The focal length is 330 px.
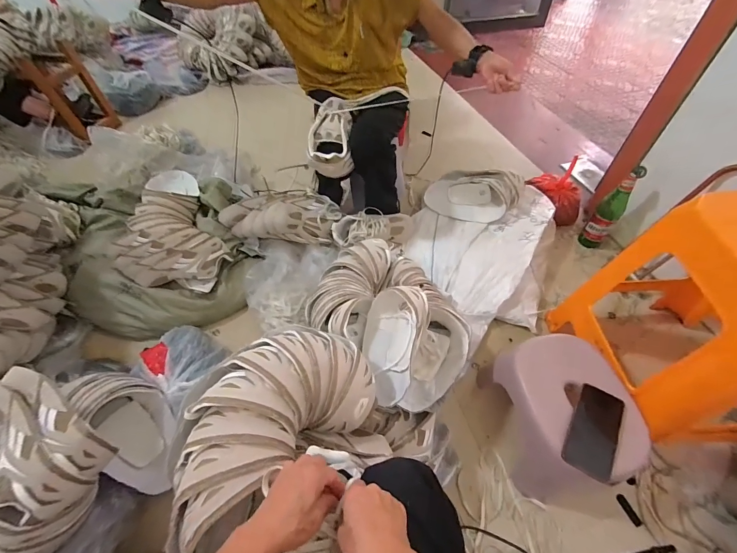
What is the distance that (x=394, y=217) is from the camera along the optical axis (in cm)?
111.3

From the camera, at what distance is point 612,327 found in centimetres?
97.7

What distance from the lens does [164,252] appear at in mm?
948

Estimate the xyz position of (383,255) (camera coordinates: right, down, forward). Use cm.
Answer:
(4.1, -5.7, 90.4)

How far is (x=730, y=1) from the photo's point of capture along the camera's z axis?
2.473 ft

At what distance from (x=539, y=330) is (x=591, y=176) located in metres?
0.823

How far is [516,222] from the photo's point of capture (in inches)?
42.06

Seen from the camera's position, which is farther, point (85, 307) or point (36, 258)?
point (85, 307)

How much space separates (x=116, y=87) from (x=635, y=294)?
2.646 m

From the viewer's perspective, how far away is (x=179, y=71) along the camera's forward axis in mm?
2167

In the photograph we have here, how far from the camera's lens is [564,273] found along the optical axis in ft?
3.457

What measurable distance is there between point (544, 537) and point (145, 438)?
3.020 ft

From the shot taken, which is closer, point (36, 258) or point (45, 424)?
point (45, 424)

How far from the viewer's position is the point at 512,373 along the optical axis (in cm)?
71.6

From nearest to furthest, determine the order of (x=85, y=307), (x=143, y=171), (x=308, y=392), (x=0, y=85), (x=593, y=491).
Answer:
1. (x=308, y=392)
2. (x=593, y=491)
3. (x=85, y=307)
4. (x=143, y=171)
5. (x=0, y=85)

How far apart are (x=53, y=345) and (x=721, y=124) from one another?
6.089 ft

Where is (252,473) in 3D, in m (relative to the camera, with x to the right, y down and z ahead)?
(-0.153, 0.260, 0.440)

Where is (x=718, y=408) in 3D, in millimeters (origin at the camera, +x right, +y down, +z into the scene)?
(579, 219, 551)

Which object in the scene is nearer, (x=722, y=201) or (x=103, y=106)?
(x=722, y=201)

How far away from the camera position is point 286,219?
107.1cm

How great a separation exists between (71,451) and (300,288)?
608 millimetres

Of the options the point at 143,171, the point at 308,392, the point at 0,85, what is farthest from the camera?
the point at 0,85

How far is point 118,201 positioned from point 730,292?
162.8cm
